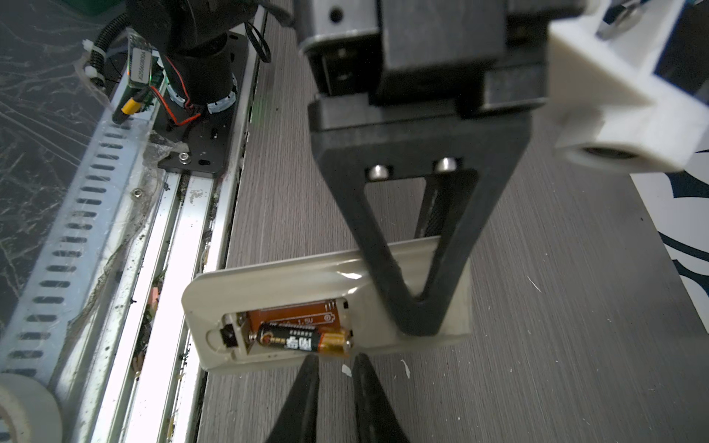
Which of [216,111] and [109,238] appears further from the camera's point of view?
[216,111]

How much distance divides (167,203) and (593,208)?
0.62 metres

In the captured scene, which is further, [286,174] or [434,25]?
[286,174]

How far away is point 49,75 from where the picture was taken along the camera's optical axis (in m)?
0.24

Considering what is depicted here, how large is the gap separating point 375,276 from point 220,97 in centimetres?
26.5

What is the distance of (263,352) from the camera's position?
0.12 m

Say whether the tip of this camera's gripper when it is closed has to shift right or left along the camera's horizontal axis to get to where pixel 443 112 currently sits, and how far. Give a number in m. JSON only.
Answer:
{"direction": "right", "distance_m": 0.032}

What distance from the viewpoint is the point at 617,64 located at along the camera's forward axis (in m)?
0.08

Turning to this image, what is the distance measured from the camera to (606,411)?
286 millimetres

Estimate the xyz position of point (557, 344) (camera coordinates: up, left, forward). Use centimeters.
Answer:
(-13.7, -26.6, 30.0)

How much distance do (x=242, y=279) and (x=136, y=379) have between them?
15.8 cm

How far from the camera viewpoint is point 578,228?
0.39 metres

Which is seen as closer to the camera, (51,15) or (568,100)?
(568,100)

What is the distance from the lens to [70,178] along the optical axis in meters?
0.22

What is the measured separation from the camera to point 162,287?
0.21 m

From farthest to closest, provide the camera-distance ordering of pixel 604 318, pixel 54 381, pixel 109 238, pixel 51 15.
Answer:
pixel 604 318
pixel 51 15
pixel 109 238
pixel 54 381

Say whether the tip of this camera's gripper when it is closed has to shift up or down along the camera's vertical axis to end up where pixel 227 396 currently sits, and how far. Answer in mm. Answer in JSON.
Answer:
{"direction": "down", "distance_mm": 78}

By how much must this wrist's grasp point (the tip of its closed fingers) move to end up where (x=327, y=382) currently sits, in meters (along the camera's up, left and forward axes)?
(-0.080, 0.008, 0.124)

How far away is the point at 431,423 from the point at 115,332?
277mm

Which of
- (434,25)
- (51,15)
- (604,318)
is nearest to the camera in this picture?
(434,25)

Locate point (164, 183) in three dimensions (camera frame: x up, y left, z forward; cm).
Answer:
(3.7, 16.8, 24.0)

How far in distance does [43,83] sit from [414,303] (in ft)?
1.24

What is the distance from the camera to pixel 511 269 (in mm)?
322

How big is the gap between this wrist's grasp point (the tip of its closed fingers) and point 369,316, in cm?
2.4

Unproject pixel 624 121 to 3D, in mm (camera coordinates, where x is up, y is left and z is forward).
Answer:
(34, -103, 89)

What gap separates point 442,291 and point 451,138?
53mm

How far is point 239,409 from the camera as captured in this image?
7.72 inches
